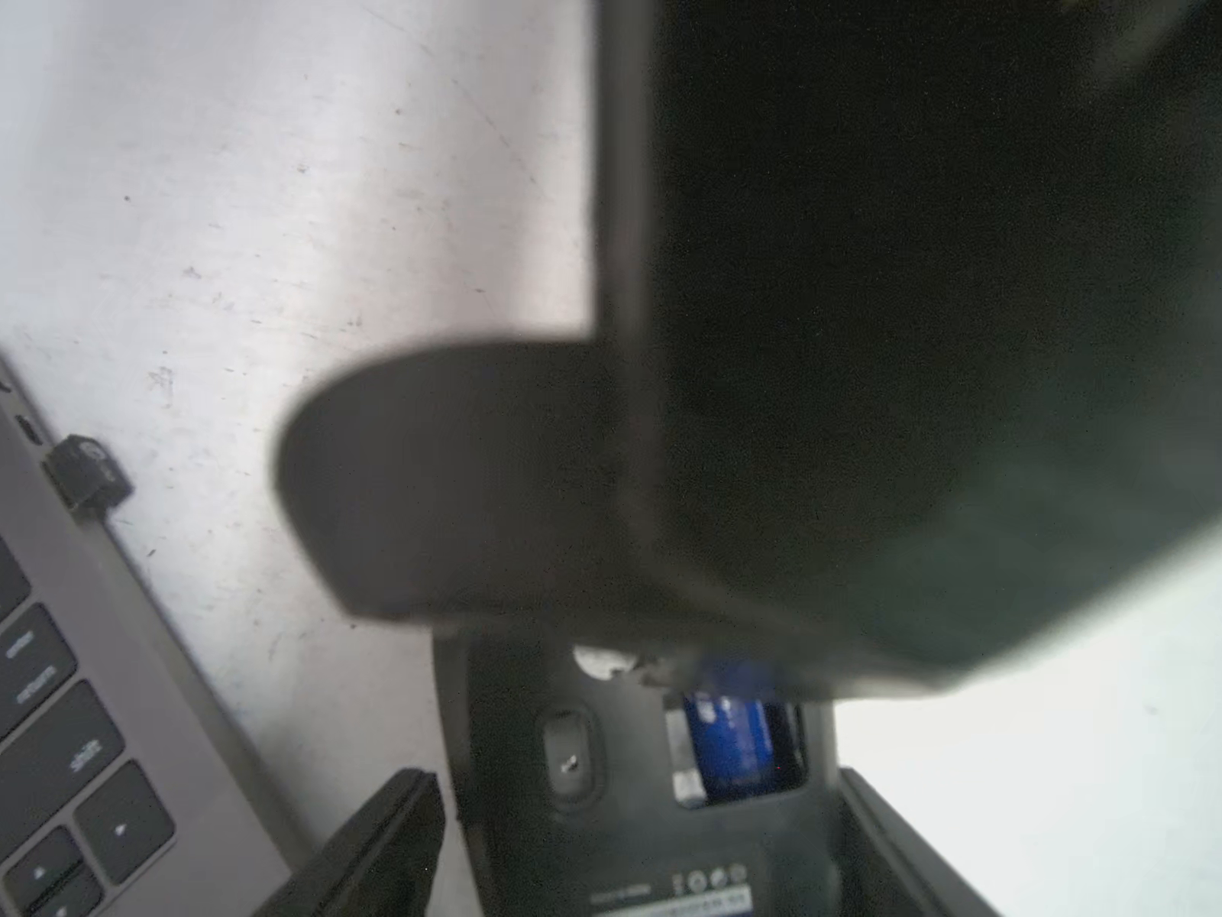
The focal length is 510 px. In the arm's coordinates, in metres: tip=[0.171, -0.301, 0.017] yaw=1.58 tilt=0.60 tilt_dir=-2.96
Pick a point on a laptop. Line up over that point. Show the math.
Laptop: at (43, 778)
Going straight down, the gripper lands at: (584, 747)
Offset right in the image ≈ -0.114 m
Offset up in the image ≈ -0.007 m
Image right, in the arm's axes = (cos(yaw), sin(yaw)) = (cos(1.58), sin(1.58)) = (-0.009, 1.000)
Image up, in the arm's axes = (-sin(yaw), cos(yaw)) = (-1.000, -0.009)
Move = offset right × image right + offset up × image up = -0.114 × (-0.009, 1.000) + (-0.007) × (-1.000, -0.009) = (0.008, -0.114) m
Goal = tip + move = (0.171, -0.301) + (0.008, -0.114) = (0.179, -0.415) m
Length of the move = √(0.008² + (-0.114)²) = 0.114 m
Lined up to begin with (within 0.02 m)? 0.114 ≥ 0.02, so no
